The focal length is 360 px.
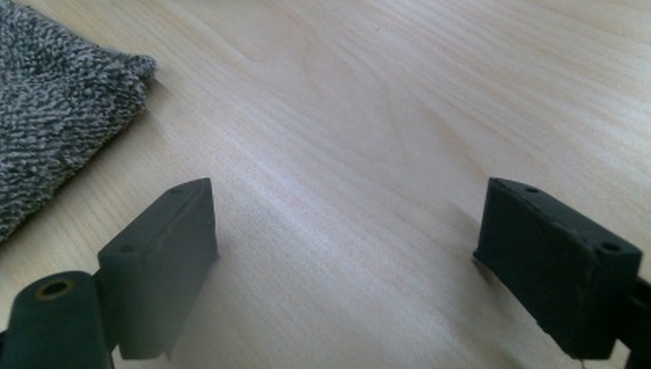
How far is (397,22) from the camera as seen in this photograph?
151mm

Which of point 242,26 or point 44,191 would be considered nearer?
point 44,191

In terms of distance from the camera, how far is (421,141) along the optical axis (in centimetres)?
12.2

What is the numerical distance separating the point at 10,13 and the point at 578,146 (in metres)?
0.189

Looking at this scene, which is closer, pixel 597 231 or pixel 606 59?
pixel 597 231

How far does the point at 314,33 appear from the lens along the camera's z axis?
5.80 inches

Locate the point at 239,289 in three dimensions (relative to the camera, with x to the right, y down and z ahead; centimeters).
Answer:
(-2.4, 2.9, 9.7)

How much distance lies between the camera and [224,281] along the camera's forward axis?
98mm

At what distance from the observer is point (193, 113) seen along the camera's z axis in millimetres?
126

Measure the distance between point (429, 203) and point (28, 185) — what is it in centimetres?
11.7

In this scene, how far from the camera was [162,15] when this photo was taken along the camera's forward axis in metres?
0.152

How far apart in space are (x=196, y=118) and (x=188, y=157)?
0.054 ft

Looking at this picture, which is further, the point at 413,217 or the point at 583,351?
the point at 413,217

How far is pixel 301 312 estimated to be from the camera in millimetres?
95

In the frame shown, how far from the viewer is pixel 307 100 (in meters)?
0.130

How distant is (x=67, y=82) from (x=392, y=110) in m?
0.105

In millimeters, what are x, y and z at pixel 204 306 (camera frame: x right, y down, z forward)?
(-32, 33, 95)
